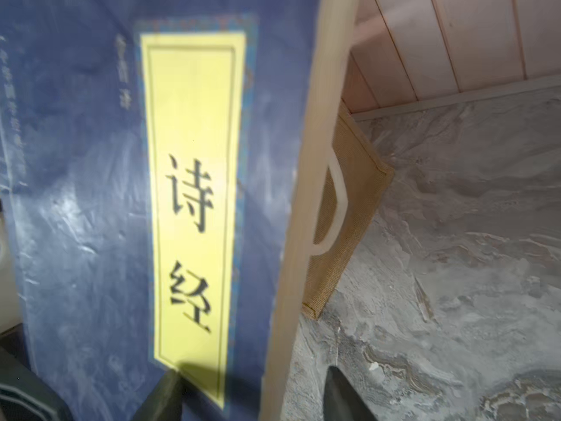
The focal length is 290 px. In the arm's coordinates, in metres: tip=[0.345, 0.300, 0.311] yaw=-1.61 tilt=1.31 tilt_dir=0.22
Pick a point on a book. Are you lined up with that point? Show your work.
Book: at (163, 78)
Where the gripper would land, going straight down: (257, 385)
Offset right in the image ≈ 0.032 m, after correcting for the viewing angle (in raw pixels, the point is left of the landing spot)
Offset up in the image ≈ 0.048 m
Image right, in the arm's axes = (cos(yaw), sin(yaw)) = (cos(-1.61), sin(-1.61)) = (-0.039, -0.999)
Image up, in the arm's axes = (-sin(yaw), cos(yaw)) = (0.999, -0.039)
Move = offset right × image right + offset up × image up = 0.032 × (-0.039, -0.999) + 0.048 × (0.999, -0.039) = (0.047, -0.034) m
Goal = tip + move = (0.345, 0.300) + (0.047, -0.034) = (0.392, 0.266) m
Distance to move = √(0.047² + (-0.034)²) = 0.058 m
Lined up (within 0.02 m)? 0.058 ≥ 0.02, so no
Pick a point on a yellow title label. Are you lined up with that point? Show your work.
Yellow title label: at (191, 64)
Where the gripper would land, going straight down: (257, 385)
Offset right in the image ≈ 0.041 m, after correcting for the viewing angle (in raw pixels, the point is left of the landing spot)
Offset up in the image ≈ 0.046 m
Image right, in the arm's axes = (cos(yaw), sin(yaw)) = (cos(-1.61), sin(-1.61)) = (-0.039, -0.999)
Image up, in the arm's axes = (-sin(yaw), cos(yaw)) = (0.999, -0.039)
Move = offset right × image right + offset up × image up = 0.041 × (-0.039, -0.999) + 0.046 × (0.999, -0.039) = (0.044, -0.043) m
Goal = tip + move = (0.345, 0.300) + (0.044, -0.043) = (0.389, 0.257) m
Distance to move = √(0.044² + (-0.043)²) = 0.062 m
Lined up (within 0.02 m)? 0.062 ≥ 0.02, so no
